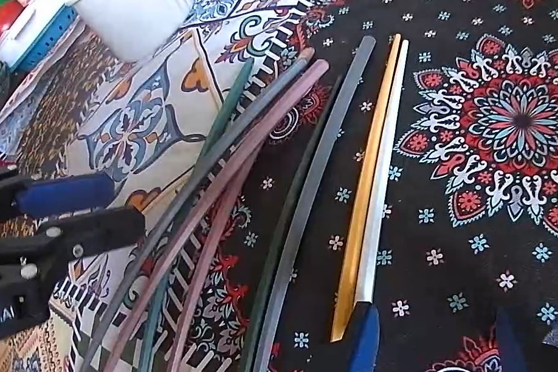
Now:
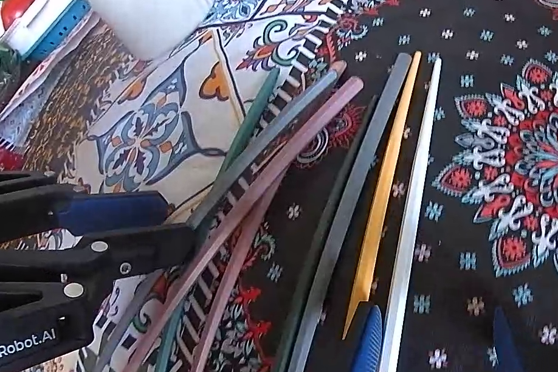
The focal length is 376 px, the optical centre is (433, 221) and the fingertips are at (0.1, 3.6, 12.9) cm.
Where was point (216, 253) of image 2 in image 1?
[197, 227]
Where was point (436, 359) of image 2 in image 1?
[399, 309]
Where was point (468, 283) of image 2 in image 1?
[427, 236]
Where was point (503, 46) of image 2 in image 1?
[459, 24]
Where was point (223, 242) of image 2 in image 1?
[203, 216]
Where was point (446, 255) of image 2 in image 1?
[406, 211]
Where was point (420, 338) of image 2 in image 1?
[383, 289]
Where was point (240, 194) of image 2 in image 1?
[218, 171]
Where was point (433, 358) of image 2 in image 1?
[396, 308]
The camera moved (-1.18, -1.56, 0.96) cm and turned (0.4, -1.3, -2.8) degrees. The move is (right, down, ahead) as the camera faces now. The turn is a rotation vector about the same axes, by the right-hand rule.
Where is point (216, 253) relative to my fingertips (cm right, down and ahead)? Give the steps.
Match in image 1: (197, 227)
Lens distortion: too large to triangulate
Depth by eye ≈ 13.8 cm
Right of the camera ≈ -9.1 cm
Down from the camera ≈ 1.3 cm
From the fingertips = (right, down, depth) - fingertips = (-9.1, 1.3, 13.8) - (0.1, 3.6, 12.9) = (-9.2, -2.3, 0.9) cm
Is that point where the fingertips would close? no
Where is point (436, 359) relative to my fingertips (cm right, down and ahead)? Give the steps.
Match in image 1: (399, 309)
Lens distortion: too large to triangulate
Depth by eye ≈ 12.2 cm
Right of the camera ≈ 0.1 cm
Down from the camera ≈ 4.7 cm
From the fingertips = (right, down, depth) - fingertips = (0.1, 4.7, 12.2) - (0.1, 3.6, 12.9) = (0.0, 1.1, -0.7) cm
Is that point where the fingertips would close? yes
